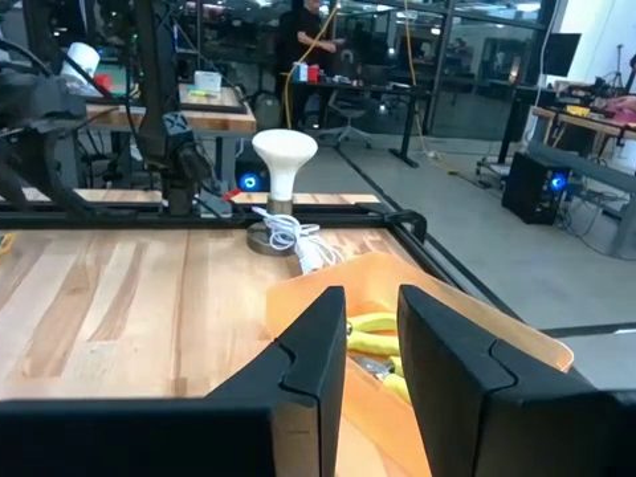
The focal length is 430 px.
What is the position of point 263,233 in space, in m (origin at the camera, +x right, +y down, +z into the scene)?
(-0.085, -0.008, 0.680)

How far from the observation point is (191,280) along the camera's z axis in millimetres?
574

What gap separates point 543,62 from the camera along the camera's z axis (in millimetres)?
3570

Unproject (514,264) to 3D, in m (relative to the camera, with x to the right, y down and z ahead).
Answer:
(1.203, 0.157, 2.579)

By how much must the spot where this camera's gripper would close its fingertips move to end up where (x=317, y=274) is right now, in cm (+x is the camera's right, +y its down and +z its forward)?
(-1.6, 2.3, 37.5)

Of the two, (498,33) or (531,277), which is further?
(498,33)

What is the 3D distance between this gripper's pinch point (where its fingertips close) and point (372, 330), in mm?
391

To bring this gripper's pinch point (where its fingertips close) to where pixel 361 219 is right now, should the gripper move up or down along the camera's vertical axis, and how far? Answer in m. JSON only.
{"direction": "up", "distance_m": 0.053}

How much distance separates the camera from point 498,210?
348.5 cm

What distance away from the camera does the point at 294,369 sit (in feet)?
0.22

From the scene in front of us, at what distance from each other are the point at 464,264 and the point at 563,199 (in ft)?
4.59

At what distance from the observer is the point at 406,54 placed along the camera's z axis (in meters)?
4.43

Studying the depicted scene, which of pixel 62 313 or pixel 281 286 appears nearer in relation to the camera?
pixel 281 286

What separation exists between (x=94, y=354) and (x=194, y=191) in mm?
336

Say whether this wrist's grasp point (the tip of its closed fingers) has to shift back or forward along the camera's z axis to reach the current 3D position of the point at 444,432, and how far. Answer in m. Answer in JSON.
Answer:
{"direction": "back", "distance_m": 0.028}

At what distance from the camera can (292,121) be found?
4.26 meters

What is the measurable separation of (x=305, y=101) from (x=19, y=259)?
12.577 feet

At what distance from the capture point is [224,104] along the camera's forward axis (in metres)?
1.81

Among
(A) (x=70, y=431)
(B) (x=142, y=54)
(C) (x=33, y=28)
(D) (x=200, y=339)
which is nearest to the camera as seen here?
(A) (x=70, y=431)

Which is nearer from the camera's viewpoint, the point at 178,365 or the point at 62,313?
the point at 178,365

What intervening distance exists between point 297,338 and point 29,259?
0.63 m

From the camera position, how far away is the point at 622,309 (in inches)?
87.21

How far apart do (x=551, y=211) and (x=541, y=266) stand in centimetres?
84.5

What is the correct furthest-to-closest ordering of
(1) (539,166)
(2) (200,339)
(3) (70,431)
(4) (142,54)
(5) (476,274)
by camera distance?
(1) (539,166) > (5) (476,274) > (4) (142,54) > (2) (200,339) > (3) (70,431)

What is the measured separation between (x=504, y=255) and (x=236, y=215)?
236.2 centimetres

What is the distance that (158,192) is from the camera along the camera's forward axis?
80.6cm

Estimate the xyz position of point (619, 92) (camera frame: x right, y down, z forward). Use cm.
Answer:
(239.1, -116.1, 326.8)
